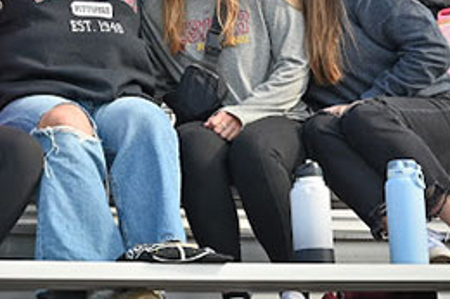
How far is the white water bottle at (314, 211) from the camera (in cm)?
641.8
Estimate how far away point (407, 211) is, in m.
6.371
